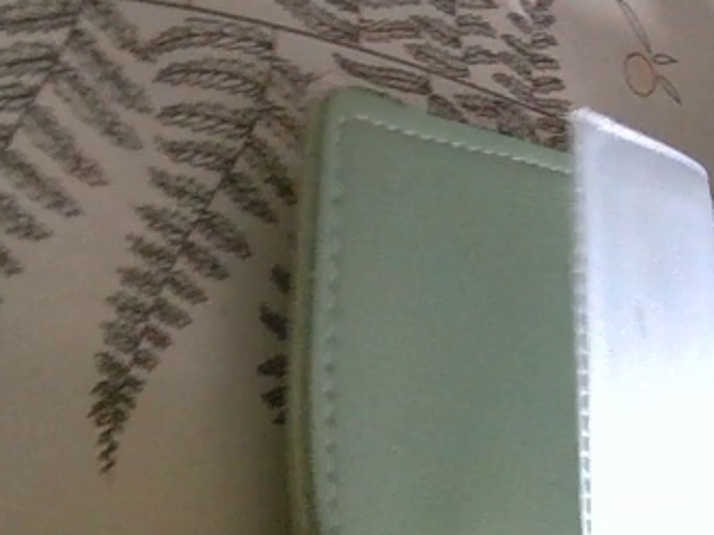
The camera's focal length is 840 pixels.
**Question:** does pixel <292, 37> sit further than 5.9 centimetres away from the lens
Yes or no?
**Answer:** yes

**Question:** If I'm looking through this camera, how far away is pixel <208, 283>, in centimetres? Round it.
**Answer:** around 10 centimetres

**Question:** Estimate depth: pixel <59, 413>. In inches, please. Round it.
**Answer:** around 3 inches

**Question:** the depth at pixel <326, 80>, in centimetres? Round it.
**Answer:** around 11 centimetres

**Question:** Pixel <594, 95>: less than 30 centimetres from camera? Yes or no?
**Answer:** yes

